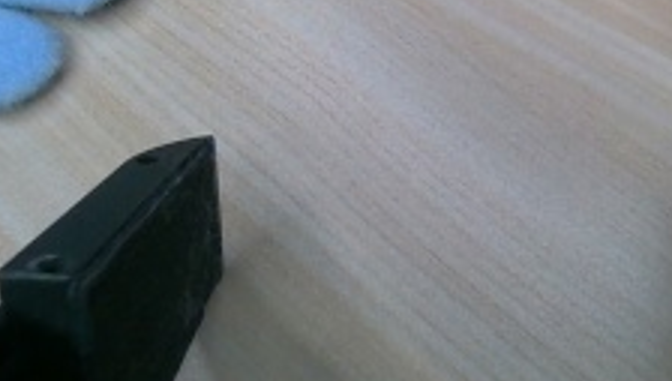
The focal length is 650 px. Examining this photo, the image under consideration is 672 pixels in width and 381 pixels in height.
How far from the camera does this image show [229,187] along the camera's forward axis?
0.114 metres

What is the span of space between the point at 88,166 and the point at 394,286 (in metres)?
0.057

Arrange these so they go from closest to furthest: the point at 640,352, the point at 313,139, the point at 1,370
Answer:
the point at 1,370
the point at 640,352
the point at 313,139

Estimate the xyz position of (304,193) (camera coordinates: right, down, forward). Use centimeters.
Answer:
(-0.5, 0.0, 11.2)

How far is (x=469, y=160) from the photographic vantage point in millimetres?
111

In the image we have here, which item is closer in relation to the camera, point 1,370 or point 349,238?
point 1,370

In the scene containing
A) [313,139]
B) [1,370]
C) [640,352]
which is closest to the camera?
[1,370]

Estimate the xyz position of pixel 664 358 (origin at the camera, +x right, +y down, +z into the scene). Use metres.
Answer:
(0.049, 0.025, 0.095)

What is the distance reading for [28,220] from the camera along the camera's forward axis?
116mm

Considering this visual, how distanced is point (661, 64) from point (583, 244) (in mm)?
40

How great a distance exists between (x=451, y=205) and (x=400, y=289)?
16mm

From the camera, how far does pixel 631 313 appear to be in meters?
0.098

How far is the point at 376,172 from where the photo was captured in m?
0.112

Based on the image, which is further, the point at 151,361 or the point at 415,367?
the point at 415,367

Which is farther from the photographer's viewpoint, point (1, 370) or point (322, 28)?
point (322, 28)

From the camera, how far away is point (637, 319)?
9.8 centimetres

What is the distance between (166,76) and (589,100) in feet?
0.257

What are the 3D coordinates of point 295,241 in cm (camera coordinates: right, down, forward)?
(-0.6, 0.8, 10.9)

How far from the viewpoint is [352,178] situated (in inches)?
4.42

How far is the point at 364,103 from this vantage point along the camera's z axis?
118 millimetres

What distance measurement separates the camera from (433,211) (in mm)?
108

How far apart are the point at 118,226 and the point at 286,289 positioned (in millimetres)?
42
